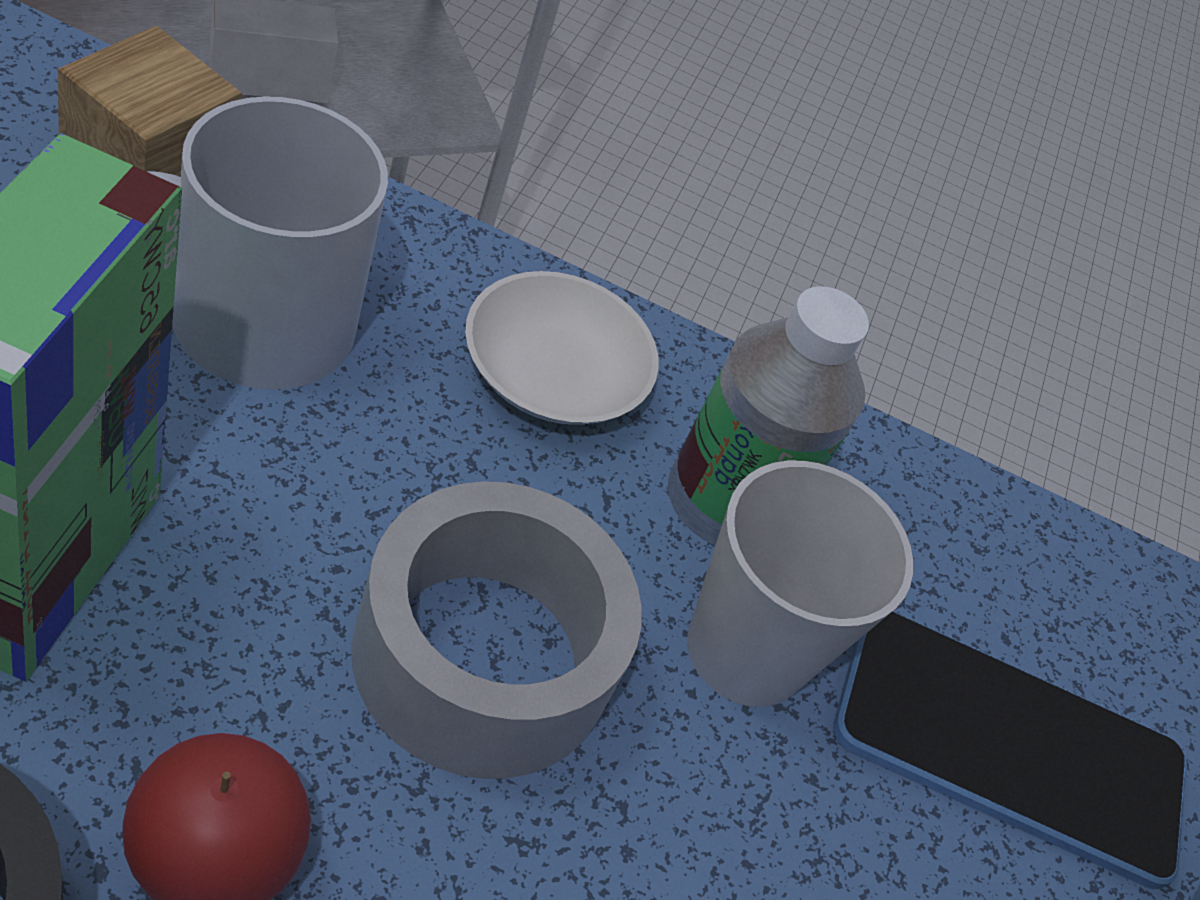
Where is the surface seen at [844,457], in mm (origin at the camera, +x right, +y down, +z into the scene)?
(117, 4, 719)

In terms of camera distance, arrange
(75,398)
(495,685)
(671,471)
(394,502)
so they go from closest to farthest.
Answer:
(75,398)
(495,685)
(394,502)
(671,471)

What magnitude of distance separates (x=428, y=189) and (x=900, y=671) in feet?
5.02

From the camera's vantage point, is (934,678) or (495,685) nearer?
(495,685)

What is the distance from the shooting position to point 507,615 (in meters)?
0.61

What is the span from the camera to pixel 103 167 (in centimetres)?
47.3

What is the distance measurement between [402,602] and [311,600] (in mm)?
62

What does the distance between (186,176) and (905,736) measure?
0.37m

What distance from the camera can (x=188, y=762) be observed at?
48.5cm

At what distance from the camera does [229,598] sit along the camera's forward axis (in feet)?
1.92

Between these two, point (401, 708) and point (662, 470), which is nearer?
point (401, 708)

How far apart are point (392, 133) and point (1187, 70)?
70.28 inches

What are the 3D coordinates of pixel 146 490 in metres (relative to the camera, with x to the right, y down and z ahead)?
(-0.175, 0.016, 0.584)

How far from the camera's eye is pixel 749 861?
576 millimetres

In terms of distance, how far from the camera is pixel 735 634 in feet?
1.91

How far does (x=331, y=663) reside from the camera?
1.903ft

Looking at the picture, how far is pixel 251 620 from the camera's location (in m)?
0.58

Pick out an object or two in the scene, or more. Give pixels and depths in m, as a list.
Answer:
- box (78,379): 0.463 m
- mug (265,276): 0.598 m
